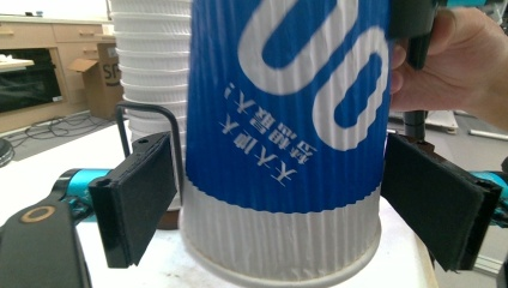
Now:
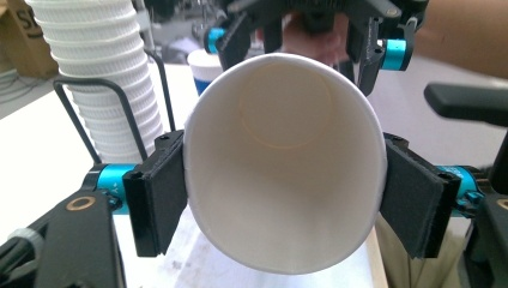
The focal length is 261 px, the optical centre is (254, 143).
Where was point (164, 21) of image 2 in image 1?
hidden
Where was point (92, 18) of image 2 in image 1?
[164, 49]
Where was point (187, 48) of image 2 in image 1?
hidden
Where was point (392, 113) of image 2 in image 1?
hidden
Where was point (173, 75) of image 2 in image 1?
hidden
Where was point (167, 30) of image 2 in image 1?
hidden
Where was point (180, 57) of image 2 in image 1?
hidden
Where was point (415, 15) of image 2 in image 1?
moved
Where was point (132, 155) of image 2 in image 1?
hidden
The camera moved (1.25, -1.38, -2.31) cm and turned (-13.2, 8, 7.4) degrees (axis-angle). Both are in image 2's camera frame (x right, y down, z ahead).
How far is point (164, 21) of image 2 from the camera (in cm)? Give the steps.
Match in image 1: hidden, so can't triangulate
Estimated depth ~ 319.0 cm
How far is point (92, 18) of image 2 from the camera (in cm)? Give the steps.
Match in image 1: (164, 49)
Lens distortion: small
Corrected for the turn = (164, 49) rotated by (13.2, -8, -7.4) degrees = (88, -18)
Parallax in y = -18 - 18 = -36 px
Pixels from centre = -18 - 143 = -161 px
Depth = (focal length * move down - pixels from centre * move ahead) / parallax = (261 * (-1.38) - (-161) * (-2.31)) / (-36) = (-360.18 - 371.91) / (-36) = -732.09 / (-36) = 20.3 cm
